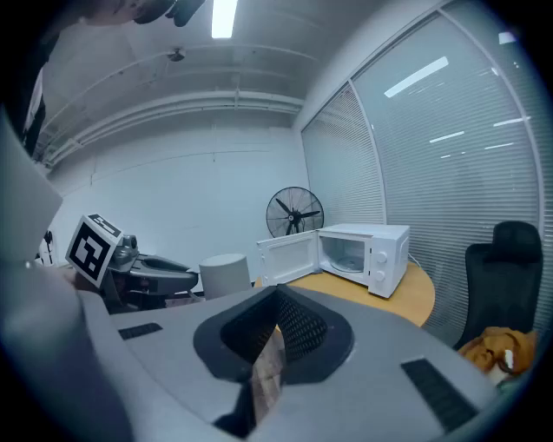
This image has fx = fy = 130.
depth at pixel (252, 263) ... 1.87 m
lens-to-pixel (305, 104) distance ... 1.55 m
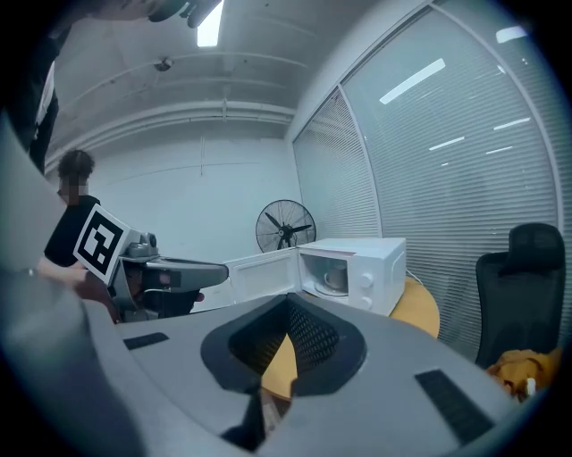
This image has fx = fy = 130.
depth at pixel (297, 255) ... 0.68 m
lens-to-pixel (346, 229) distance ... 1.19 m
